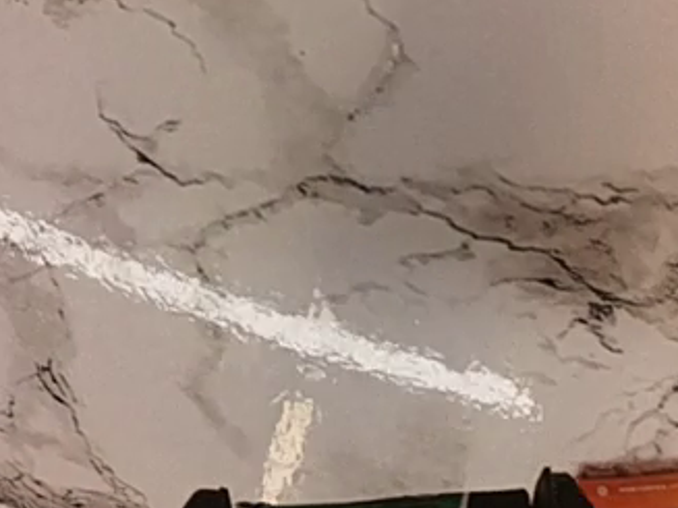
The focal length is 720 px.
If I drew a straight line from the spot at column 125, row 351 to the spot at column 589, row 270, how long would it be? Answer in millimetres. Roughly is fine.
about 111 mm
depth of the spot at column 125, row 351
Answer in millimetres. Roughly is fine.
about 172 mm
How far from the camera would you say the spot at column 496, row 394 is? Answer in millimetres. Roughly is fine.
about 161 mm
Give the range difference of the spot at column 73, row 405 relative to the spot at column 546, row 231. Answer in millimetres. Roughly is fine.
about 31 mm
Calculate the distance from the spot at column 139, row 339 to the spot at column 546, row 231. Answer in millimetres. Roughly is fine.
about 98 mm
